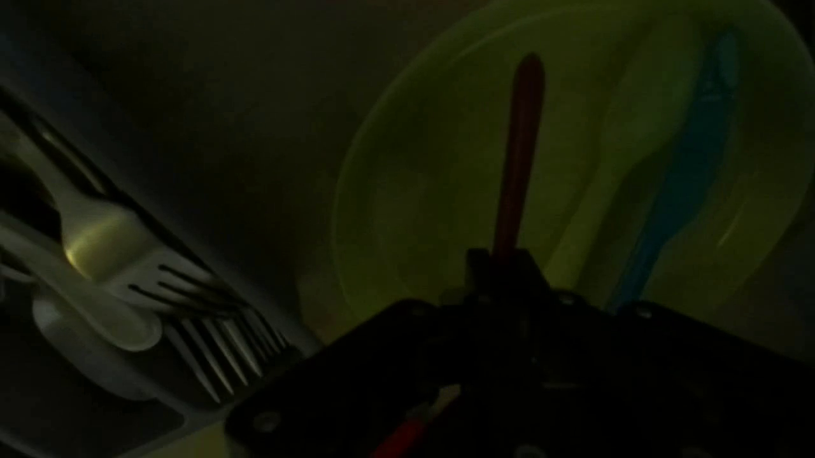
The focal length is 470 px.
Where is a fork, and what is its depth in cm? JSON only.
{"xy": [121, 248], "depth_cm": 13.3}
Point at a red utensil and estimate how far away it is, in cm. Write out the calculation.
Location: (519, 146)
Edge pixels: (507, 260), (533, 53)
Size in the image = sqrt((533 - 507)**2 + (260 - 53)**2) = 209 px
True size ~ 6.6 cm
Distance = focal length * true size / size in the image = 470 * 6.6 / 209 = 14.8 cm
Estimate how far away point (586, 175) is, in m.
0.182
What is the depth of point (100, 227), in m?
0.130
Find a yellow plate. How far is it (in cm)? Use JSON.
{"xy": [395, 210], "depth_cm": 18.5}
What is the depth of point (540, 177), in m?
0.181
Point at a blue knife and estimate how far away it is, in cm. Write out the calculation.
Location: (694, 161)
Edge pixels: (647, 282), (736, 44)
Size in the image = sqrt((736 - 647)**2 + (282 - 44)**2) = 254 px
True size ~ 9.6 cm
Distance = focal length * true size / size in the image = 470 * 9.6 / 254 = 17.8 cm
